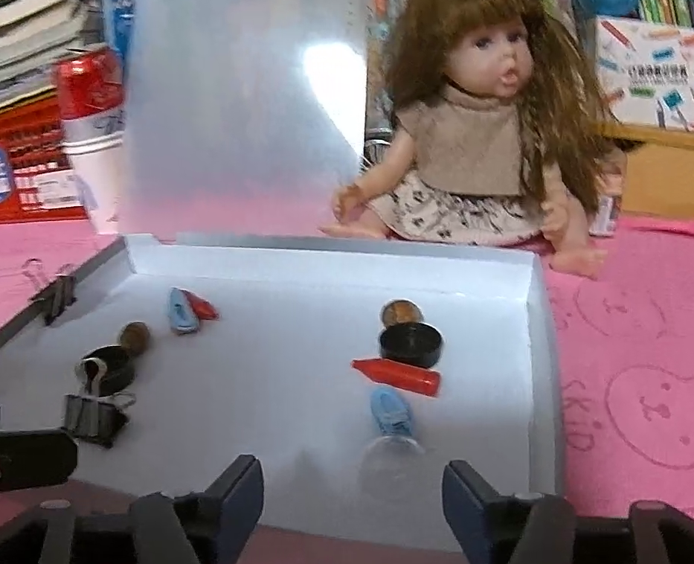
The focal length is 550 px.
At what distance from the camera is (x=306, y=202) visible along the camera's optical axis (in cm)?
46.4

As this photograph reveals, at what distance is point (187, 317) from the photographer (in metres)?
0.328

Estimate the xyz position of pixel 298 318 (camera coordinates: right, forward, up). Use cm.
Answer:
(-2.9, 33.6, -2.2)

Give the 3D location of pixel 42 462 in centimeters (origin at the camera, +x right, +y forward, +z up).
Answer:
(-10.8, 16.6, -6.1)

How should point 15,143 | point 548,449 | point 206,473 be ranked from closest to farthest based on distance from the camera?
point 548,449 < point 206,473 < point 15,143

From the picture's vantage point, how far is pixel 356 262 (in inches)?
14.37

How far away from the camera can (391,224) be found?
0.443m

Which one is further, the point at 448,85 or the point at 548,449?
the point at 448,85

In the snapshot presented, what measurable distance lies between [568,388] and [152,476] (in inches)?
8.28

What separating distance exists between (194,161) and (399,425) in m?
0.335

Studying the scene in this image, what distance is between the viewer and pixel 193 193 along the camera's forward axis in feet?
1.575

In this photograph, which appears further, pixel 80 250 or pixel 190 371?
pixel 80 250

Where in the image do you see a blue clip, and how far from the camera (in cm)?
(391,411), 24.7 cm

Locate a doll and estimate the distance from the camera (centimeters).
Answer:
(477, 144), 41.2 centimeters

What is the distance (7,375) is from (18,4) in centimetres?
43.2

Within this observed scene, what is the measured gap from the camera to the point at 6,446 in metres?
0.151

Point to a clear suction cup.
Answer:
(391, 457)

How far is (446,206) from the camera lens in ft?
1.467

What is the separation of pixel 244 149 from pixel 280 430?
0.294m

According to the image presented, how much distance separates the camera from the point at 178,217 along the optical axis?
0.482 m
